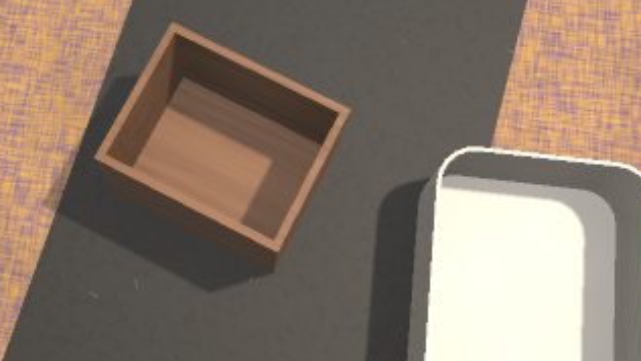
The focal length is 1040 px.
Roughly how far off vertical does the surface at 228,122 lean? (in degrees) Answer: 90
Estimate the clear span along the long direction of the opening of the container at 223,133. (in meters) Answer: 0.09
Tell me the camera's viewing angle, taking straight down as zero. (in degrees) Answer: 13
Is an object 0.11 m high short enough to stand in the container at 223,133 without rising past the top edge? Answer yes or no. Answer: no
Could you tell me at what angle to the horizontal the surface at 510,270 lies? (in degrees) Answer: 0
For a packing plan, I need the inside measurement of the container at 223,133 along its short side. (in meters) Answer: 0.07
